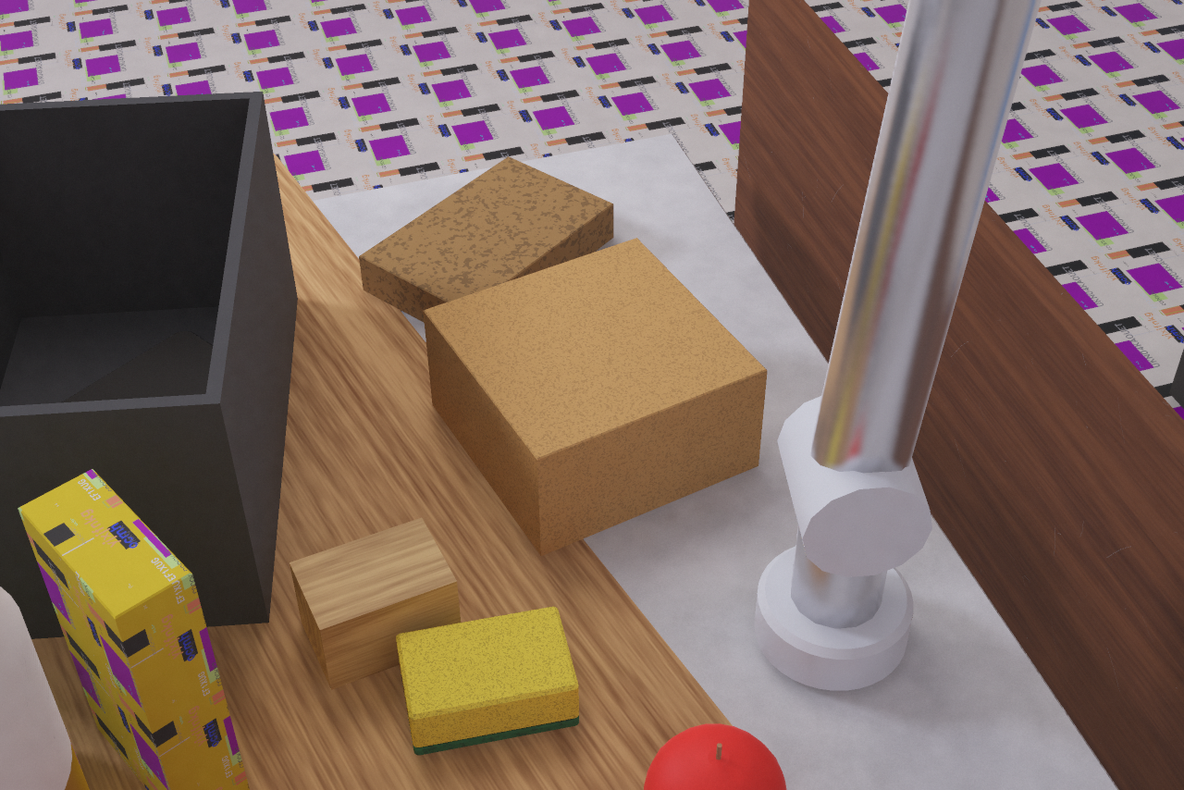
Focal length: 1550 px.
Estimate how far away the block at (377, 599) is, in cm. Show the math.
Real size: about 6.6 cm
Endpoints: (356, 540), (397, 652)
Apparent size = sqrt((397 - 356)^2 + (652 - 540)^2) = 119 px
Depth = focal length * real size / apparent size = 1550 * 6.6 / 119 = 86.0 cm
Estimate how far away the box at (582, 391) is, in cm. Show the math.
Real size: about 18.4 cm
Endpoints: (460, 442), (728, 331)
Apparent size = sqrt((728 - 460)^2 + (442 - 331)^2) = 290 px
Depth = focal length * real size / apparent size = 1550 * 18.4 / 290 = 98.3 cm
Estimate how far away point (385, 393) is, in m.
1.04
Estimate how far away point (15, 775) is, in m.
0.59
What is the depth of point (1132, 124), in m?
2.83
